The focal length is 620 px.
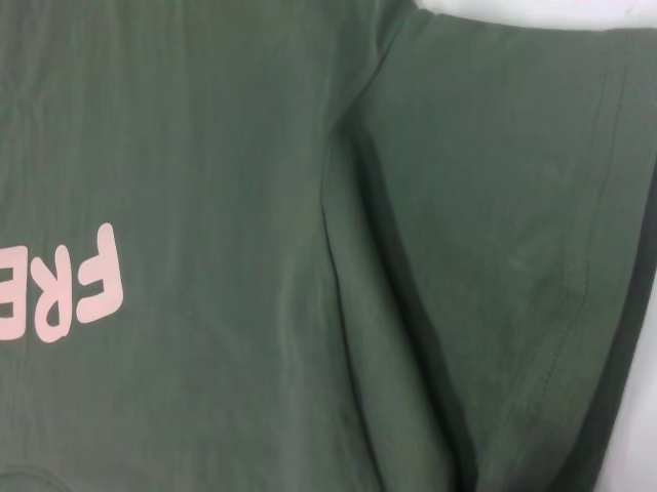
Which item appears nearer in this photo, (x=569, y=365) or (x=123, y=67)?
(x=569, y=365)

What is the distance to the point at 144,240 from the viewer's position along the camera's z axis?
304 millimetres

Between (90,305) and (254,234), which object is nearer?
(254,234)

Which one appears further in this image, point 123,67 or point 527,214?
point 123,67

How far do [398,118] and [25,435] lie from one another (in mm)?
260

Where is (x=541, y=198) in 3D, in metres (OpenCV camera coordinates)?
(0.068, -0.016, 0.205)

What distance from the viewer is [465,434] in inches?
8.19

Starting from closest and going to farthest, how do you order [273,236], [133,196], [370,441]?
[370,441]
[273,236]
[133,196]

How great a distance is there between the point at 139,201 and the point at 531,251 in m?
0.194

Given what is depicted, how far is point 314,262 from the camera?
24.8cm

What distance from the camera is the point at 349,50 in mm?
252

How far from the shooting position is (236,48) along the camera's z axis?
0.942 ft

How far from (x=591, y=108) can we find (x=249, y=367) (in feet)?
0.532

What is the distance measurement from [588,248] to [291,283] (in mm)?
114

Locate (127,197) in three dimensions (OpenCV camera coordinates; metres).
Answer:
(-0.104, -0.026, 0.315)

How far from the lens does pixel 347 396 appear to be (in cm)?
23.0

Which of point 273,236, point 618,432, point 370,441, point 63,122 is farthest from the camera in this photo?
point 63,122

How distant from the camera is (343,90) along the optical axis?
0.251m

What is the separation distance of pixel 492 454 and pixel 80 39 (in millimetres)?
307

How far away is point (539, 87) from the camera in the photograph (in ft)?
0.690

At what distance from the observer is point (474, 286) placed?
21.3 cm

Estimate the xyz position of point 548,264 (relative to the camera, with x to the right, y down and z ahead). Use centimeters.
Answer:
(6.9, 0.5, 20.1)
